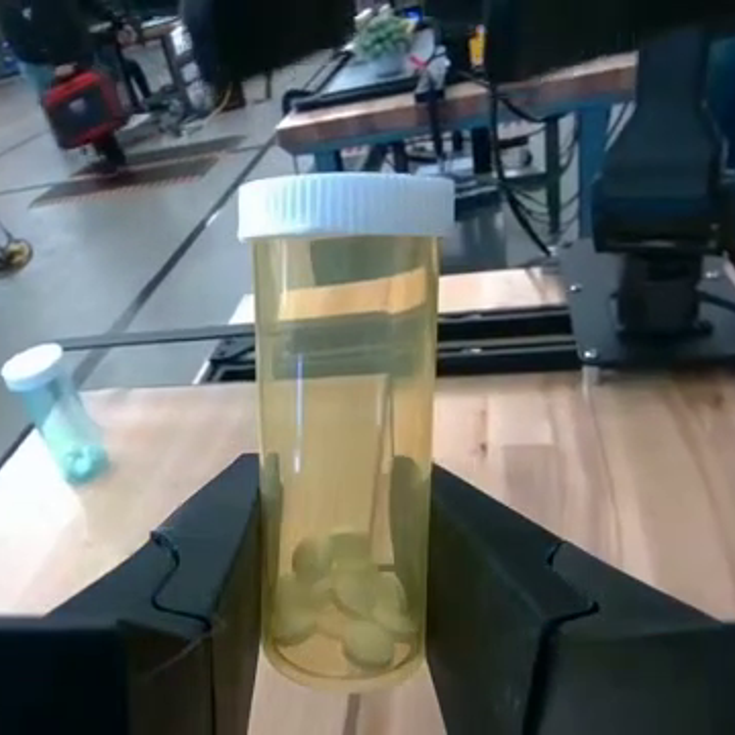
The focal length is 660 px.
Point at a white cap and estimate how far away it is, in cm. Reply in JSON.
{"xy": [317, 205], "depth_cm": 7.9}
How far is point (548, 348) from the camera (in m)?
0.52
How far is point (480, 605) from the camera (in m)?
0.07
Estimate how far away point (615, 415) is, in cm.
46.6
